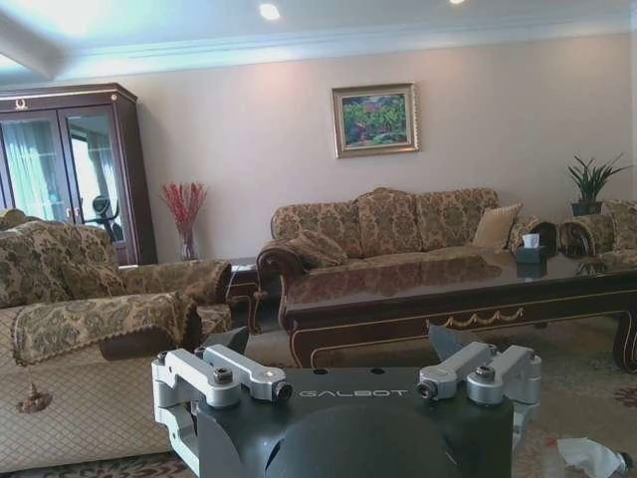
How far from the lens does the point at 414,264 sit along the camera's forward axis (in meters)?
2.470

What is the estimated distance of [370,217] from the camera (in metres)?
3.495

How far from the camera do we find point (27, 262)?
153.2 cm

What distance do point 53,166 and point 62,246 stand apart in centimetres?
184.6

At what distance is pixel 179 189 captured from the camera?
3424mm

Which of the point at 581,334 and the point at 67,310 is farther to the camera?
the point at 581,334

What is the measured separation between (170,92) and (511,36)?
3254 mm

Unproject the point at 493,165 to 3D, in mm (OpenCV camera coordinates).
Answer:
(1683, -766, 3803)

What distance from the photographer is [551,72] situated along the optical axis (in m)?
3.767

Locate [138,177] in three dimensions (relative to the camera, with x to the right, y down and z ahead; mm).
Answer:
(-1591, -586, 3424)

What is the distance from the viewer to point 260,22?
10.900 ft

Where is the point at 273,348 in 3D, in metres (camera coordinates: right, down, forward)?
(-0.321, 0.708, 2.680)

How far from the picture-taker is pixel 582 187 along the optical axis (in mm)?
3657

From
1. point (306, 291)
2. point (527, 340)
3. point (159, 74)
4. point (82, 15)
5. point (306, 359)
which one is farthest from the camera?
point (159, 74)

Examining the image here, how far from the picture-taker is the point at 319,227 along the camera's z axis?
3.432 metres

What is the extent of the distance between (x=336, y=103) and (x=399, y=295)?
247.3 cm

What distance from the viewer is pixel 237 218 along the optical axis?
12.168 feet

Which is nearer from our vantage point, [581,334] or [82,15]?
[581,334]

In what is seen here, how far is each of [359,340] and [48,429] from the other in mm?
1256

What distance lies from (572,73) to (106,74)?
439.4cm

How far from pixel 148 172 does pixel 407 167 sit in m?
2.431

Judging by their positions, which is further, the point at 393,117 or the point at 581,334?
the point at 393,117

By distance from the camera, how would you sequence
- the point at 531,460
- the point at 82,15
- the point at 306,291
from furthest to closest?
the point at 82,15 → the point at 306,291 → the point at 531,460
